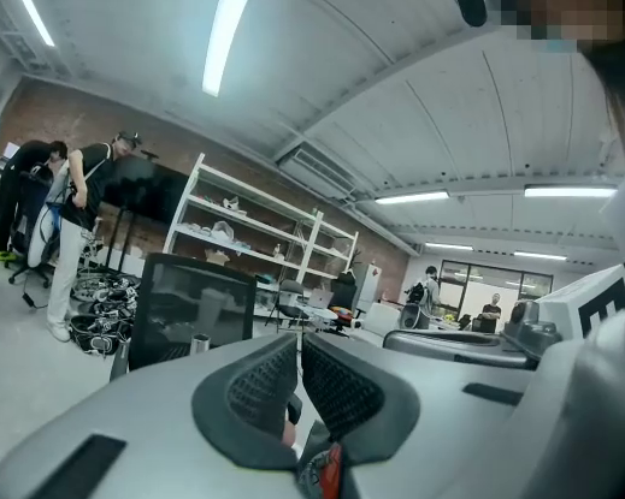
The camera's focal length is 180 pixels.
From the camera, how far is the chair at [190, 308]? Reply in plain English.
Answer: It's 0.63 m away.
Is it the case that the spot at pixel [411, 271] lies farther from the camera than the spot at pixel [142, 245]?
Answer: yes
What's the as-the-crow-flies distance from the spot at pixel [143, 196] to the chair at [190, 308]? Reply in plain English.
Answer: roughly 2.31 m
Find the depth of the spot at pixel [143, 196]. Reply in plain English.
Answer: Roughly 1.81 m.
